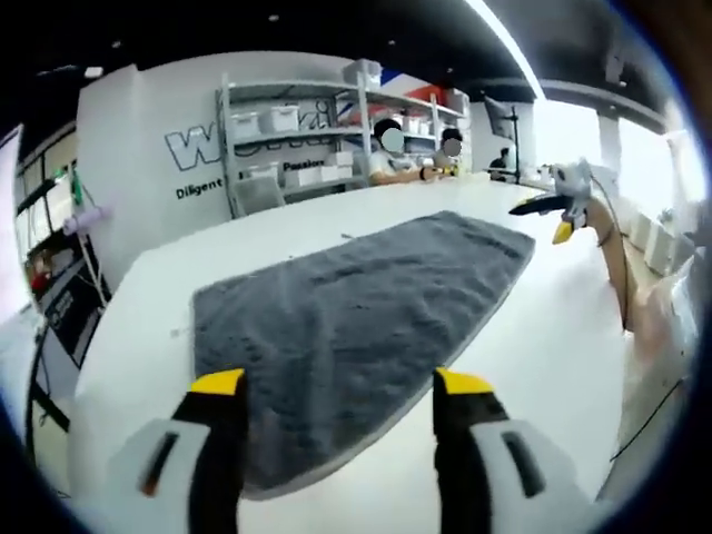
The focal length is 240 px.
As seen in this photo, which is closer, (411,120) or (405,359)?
(405,359)

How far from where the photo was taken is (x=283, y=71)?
2074 millimetres

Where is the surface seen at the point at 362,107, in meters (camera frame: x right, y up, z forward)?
(0.140, 1.790, 2.183)

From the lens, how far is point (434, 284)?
1.019 ft

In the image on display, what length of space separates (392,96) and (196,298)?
3.270 m

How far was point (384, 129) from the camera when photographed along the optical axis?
5.112 feet

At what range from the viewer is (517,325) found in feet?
0.732

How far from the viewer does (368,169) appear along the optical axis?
1610 millimetres

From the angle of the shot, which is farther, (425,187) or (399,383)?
(425,187)

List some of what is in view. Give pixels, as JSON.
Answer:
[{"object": "white table", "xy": [556, 334]}]

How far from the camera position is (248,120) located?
1.657 metres

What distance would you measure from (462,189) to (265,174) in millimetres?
1759

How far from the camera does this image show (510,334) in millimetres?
214

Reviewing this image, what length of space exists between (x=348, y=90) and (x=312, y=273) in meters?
2.749

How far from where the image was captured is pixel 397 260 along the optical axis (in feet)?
1.245

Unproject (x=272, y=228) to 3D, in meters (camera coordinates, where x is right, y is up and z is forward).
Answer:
(-0.236, 0.116, 0.677)

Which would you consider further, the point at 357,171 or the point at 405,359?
the point at 357,171

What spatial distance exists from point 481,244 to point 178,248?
881mm
